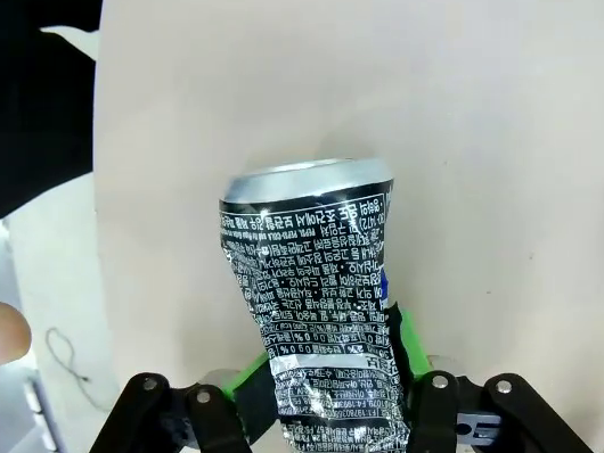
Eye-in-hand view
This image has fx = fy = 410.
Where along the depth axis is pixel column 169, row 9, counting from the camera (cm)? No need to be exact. 14 cm
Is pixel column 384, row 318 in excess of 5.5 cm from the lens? yes
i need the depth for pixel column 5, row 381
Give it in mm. 1416 mm
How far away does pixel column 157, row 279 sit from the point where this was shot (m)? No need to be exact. 0.17 m
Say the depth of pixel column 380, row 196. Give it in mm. 107 mm
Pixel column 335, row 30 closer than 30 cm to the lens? yes
